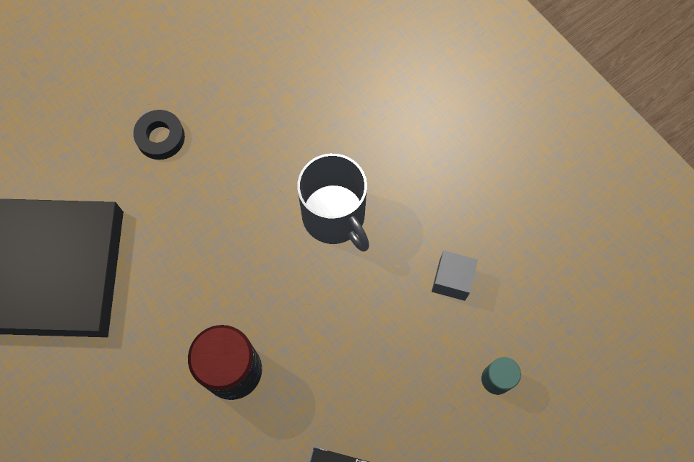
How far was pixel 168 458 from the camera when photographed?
3.170 ft

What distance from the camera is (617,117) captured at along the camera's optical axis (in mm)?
1110

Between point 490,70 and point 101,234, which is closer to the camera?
point 101,234

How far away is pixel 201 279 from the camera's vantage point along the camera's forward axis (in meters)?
1.036

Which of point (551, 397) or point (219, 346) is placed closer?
point (219, 346)

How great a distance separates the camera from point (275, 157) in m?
1.090

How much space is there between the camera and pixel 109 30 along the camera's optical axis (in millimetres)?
1151

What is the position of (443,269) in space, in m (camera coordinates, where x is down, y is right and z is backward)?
(0.048, 0.121, -0.995)

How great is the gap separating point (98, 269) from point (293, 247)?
0.812 feet

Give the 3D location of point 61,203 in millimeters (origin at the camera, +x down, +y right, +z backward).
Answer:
(-36, -369, -1026)

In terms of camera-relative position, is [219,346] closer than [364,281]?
Yes

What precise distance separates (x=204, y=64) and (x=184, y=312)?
36.1cm

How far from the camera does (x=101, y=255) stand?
1004 millimetres

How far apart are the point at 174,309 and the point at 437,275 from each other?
0.339 meters

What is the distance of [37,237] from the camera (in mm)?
1011

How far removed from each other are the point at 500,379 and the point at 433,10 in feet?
1.800

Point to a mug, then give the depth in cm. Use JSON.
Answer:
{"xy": [334, 196], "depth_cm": 106.8}

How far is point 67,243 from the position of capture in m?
1.009
